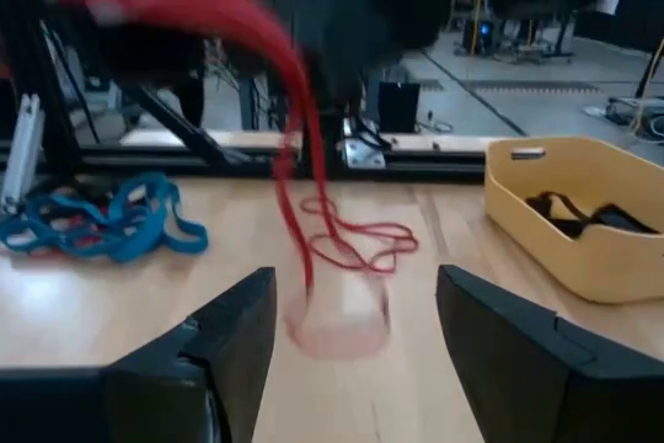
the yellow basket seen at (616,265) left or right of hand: Right.
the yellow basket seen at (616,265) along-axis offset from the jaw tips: 0.18 meters.
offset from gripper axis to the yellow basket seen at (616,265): Right 0.22 meters, down 0.09 meters.
